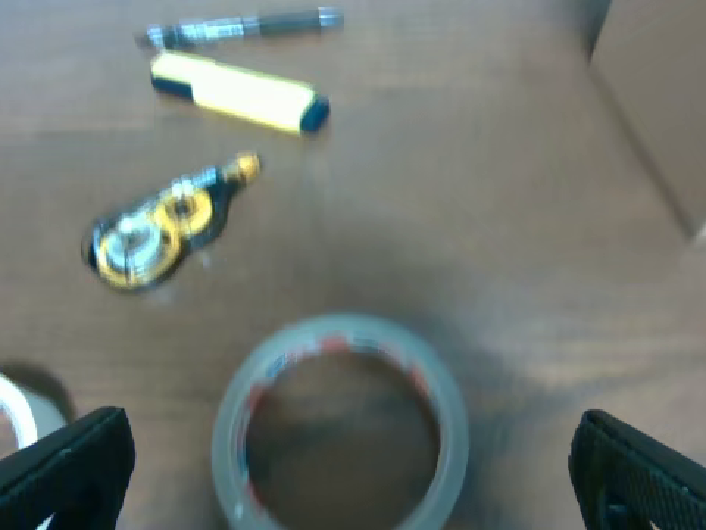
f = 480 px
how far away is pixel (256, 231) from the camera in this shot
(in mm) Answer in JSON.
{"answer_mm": 240}
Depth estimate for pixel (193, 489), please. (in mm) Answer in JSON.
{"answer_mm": 178}
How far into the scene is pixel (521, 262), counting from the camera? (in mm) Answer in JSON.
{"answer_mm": 220}
